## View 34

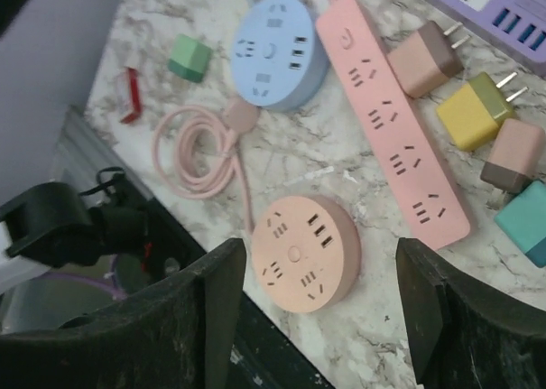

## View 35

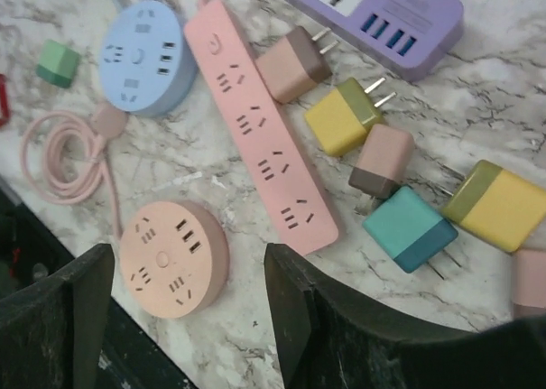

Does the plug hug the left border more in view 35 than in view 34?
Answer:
yes
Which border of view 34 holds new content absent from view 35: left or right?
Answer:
left
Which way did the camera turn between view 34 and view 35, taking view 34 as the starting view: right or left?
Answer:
right
